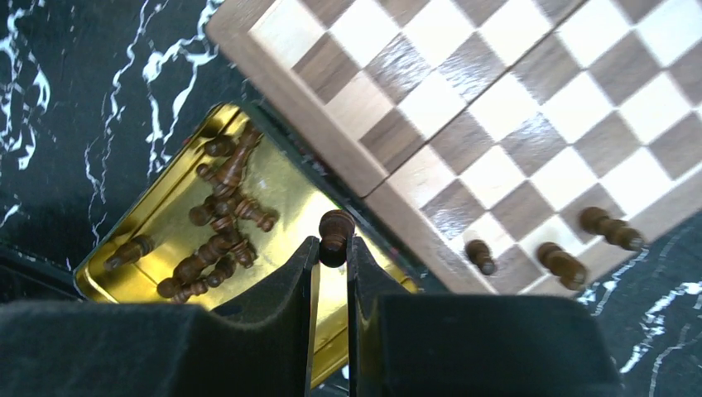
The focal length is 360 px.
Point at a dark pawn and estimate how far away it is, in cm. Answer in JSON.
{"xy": [622, 236], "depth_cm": 18.9}
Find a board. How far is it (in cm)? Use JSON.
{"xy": [498, 115], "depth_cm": 21.1}
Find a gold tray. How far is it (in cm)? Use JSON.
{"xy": [276, 184], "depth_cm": 25.7}
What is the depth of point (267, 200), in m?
0.261
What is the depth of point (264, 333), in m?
0.051
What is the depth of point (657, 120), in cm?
20.5
